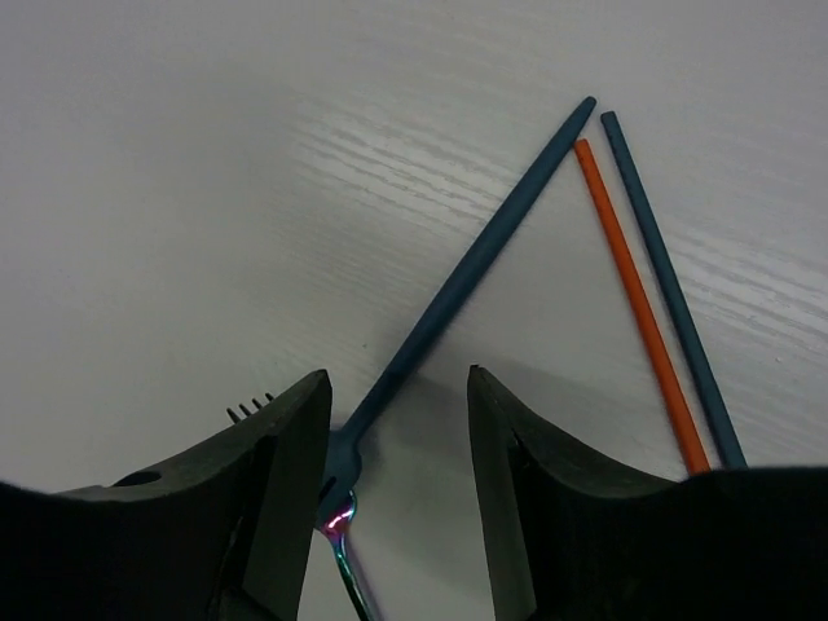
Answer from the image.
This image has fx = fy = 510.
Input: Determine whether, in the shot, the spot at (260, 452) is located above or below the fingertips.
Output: In the shot, the spot at (260, 452) is below the fingertips.
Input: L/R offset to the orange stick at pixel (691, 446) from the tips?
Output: From here, 8.8 centimetres right.
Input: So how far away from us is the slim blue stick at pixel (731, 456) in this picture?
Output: It's 15.0 centimetres away.
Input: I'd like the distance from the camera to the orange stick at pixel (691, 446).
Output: Its depth is about 15.2 centimetres.
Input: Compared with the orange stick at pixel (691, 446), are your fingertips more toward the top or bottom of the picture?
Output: The fingertips are closer to the top edge than the orange stick at pixel (691, 446).
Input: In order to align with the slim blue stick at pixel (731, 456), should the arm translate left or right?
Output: That's right.
